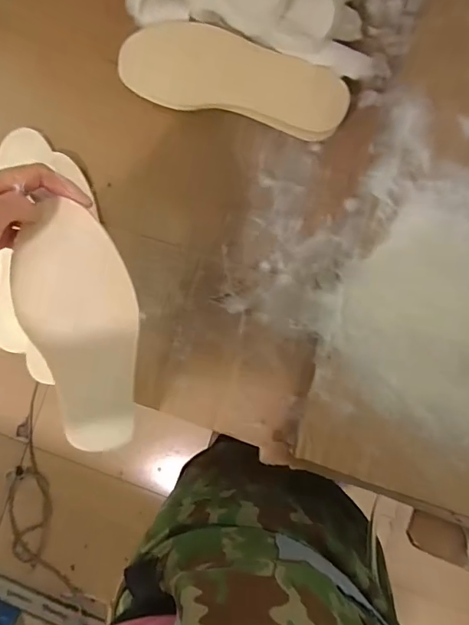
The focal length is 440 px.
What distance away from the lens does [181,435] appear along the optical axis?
123.4 cm

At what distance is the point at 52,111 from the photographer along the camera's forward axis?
569mm

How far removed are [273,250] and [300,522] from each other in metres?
0.302

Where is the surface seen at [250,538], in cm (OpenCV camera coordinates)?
(1.5, 21.8, 43.0)

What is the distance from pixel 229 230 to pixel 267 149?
10.5cm

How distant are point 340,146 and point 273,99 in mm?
96

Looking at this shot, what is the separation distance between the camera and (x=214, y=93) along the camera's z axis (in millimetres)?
535

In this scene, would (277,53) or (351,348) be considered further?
(277,53)

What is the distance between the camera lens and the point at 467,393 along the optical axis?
16.91 inches

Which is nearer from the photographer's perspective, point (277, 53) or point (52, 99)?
point (277, 53)

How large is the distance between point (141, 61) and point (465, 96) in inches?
14.45

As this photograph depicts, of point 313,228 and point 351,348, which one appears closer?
point 351,348

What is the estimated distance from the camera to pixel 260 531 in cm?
44.1

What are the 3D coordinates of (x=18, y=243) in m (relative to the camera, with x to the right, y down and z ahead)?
(-0.172, -0.055, 0.355)

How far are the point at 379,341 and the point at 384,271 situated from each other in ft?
0.232

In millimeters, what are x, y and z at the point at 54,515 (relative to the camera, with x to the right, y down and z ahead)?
(-516, 579, 1270)

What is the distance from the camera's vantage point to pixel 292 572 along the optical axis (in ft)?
1.014

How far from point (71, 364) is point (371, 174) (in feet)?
1.126

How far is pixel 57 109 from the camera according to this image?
572 mm

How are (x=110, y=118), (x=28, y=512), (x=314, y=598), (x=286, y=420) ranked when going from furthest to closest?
(x=28, y=512) → (x=110, y=118) → (x=286, y=420) → (x=314, y=598)

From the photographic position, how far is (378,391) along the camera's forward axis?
0.442m

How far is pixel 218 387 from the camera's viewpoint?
0.503 m

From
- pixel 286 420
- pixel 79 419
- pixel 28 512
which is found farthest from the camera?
pixel 28 512
